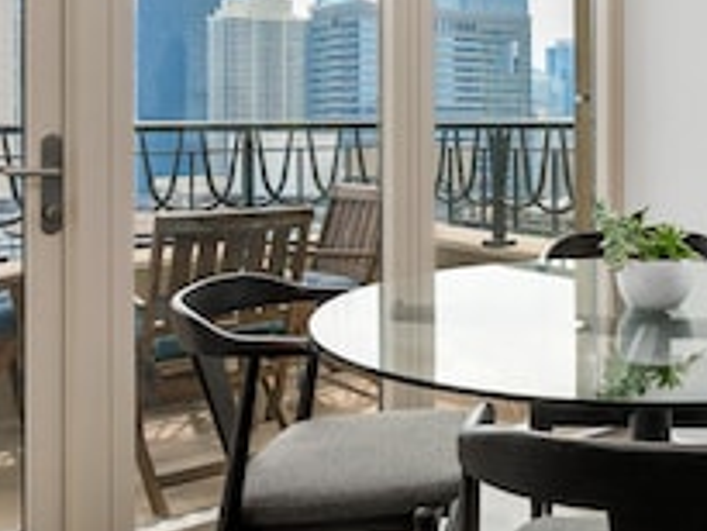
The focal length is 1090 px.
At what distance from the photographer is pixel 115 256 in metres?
2.81

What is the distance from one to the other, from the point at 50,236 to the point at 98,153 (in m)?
0.23

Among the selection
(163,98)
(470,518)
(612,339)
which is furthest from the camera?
(163,98)

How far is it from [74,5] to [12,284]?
0.67 metres

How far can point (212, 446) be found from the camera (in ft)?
9.99

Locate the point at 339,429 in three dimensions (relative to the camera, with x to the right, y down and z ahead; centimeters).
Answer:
(-2, 33, 227)

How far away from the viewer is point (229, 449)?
6.63 feet

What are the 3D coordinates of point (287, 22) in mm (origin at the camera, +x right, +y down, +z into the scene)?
(-170, -676, 3040)

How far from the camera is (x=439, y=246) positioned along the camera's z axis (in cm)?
339

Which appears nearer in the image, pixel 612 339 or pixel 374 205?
pixel 612 339

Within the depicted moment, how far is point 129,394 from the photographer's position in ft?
9.37

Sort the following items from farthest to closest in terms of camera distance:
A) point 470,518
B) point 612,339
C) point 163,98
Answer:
point 163,98 > point 612,339 > point 470,518

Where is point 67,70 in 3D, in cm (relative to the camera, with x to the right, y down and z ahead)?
(-66, -47, 272)

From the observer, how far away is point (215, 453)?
305 cm

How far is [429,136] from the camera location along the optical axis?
3.31m

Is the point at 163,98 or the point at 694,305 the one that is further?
the point at 163,98

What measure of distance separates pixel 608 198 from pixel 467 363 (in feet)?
7.40

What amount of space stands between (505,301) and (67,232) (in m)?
1.10

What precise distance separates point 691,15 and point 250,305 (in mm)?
1984

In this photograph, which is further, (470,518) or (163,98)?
(163,98)

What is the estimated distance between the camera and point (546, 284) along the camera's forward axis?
2.49m

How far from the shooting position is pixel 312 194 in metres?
3.15

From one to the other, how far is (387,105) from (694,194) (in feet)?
3.74
